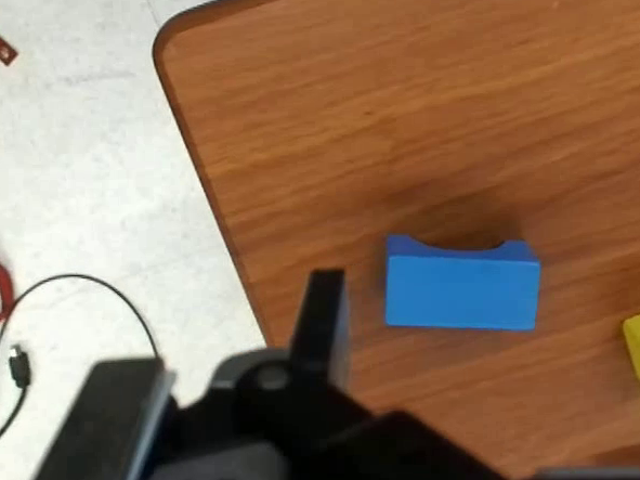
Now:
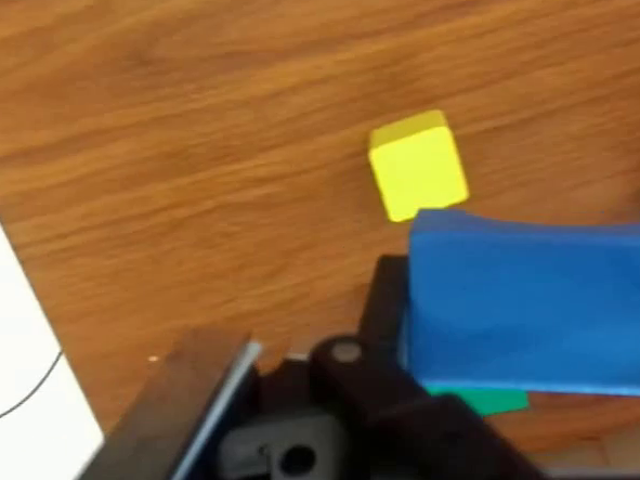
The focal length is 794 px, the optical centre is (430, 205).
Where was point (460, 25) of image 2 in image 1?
out of view
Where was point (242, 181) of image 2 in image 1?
[503, 366]
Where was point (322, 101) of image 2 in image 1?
[577, 297]
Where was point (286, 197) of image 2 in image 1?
[541, 379]
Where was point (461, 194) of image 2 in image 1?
out of view
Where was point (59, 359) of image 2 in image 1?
hidden
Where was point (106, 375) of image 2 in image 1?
out of view
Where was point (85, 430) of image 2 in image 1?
out of view
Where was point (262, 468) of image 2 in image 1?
on the gripper
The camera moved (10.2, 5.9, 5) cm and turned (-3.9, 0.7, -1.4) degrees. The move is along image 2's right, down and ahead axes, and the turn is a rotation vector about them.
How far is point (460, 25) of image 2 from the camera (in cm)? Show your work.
Same point in image 1: out of view, so can't triangulate
Depth ≈ 30.0 cm
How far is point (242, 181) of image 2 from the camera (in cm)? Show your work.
Same point in image 1: (503, 366)
Lens distortion: small
Without the rotation = (503, 366) rotated by (3.9, -0.7, 1.4) degrees = (489, 312)
Disparity in x = 489 − 242 = 247 px
Pixels from centre = 489 − 430 = 59 px
Depth = (focal length × move right − pixels from centre × move ahead) / disparity = (794 × 10.2 − 59 × 5) / 247 = (8098.8 − 295) / 247 = 7803.8 / 247 = 31.6 cm
